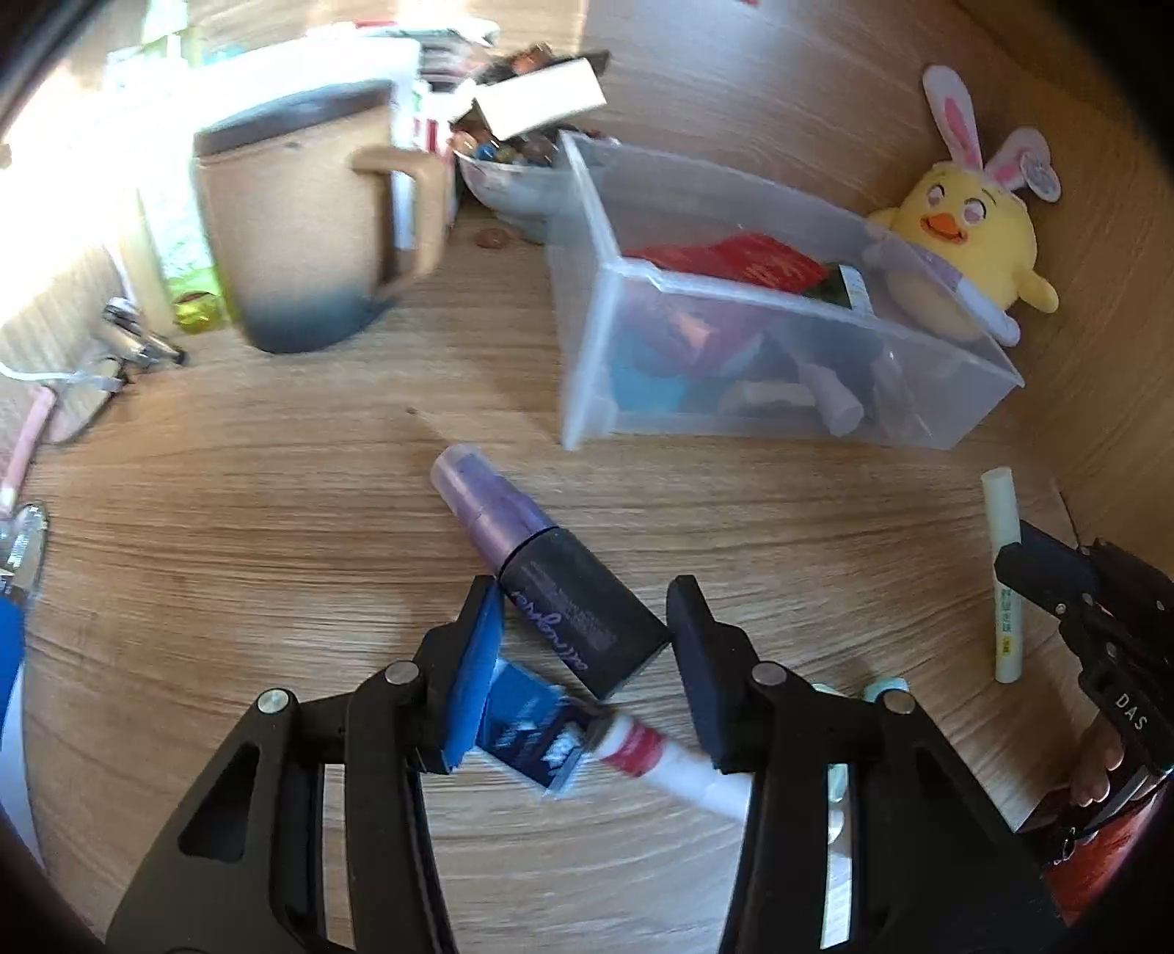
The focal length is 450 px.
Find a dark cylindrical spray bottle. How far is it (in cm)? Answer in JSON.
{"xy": [596, 627], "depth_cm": 10.3}
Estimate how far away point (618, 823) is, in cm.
9.9
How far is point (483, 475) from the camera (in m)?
0.139
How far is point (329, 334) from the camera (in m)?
0.171
